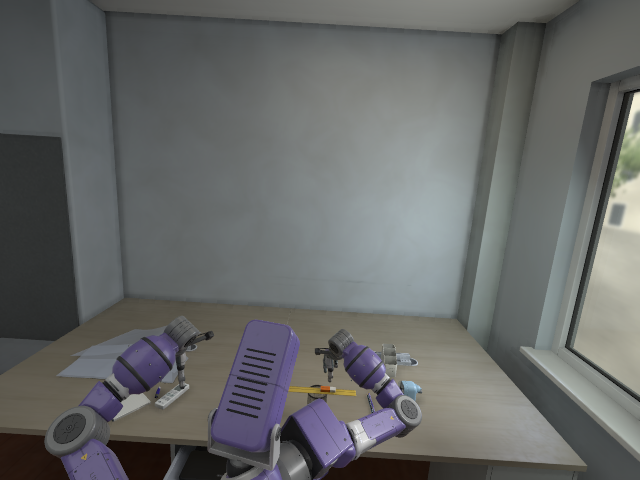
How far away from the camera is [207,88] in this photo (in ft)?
6.772

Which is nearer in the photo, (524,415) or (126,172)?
(524,415)

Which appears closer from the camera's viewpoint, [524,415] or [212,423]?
[212,423]

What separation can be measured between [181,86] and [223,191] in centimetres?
69.6

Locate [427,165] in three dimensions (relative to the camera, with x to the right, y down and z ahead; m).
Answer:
(0.703, -0.487, 2.135)

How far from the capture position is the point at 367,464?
6.517 feet

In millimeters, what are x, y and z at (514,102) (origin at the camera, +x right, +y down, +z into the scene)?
(1124, -794, 1886)

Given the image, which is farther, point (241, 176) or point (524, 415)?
point (241, 176)

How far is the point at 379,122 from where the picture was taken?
2086 mm

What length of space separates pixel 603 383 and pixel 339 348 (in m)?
1.220

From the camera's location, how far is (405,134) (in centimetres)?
209.8

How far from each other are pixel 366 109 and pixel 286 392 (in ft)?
5.937

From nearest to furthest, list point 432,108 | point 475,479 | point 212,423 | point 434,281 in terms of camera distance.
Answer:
point 212,423, point 475,479, point 432,108, point 434,281

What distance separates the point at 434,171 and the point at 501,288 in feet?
2.828

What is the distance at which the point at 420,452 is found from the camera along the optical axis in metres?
1.184

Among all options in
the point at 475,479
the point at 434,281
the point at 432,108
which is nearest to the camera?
the point at 475,479

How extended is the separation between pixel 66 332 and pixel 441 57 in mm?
2825

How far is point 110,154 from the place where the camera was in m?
2.114

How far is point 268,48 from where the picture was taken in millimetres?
2011

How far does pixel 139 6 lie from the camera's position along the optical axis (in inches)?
74.88

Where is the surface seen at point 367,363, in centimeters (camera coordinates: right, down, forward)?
(15.2, 39.5, 104.4)

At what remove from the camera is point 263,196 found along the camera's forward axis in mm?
2196

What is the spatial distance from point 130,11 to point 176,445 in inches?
92.81
